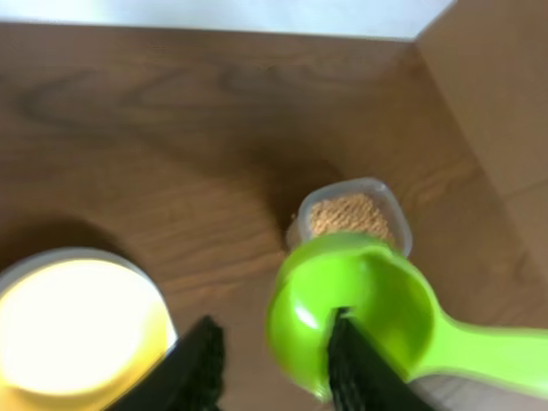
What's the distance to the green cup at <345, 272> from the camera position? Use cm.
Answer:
Approximately 10.6 cm.
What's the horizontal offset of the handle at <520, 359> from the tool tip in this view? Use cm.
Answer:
6.6 cm right.
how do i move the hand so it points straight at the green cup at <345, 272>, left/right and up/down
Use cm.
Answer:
2.0 cm right and 0.8 cm up.
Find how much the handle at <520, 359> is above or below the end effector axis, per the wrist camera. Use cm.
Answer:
0.9 cm down.
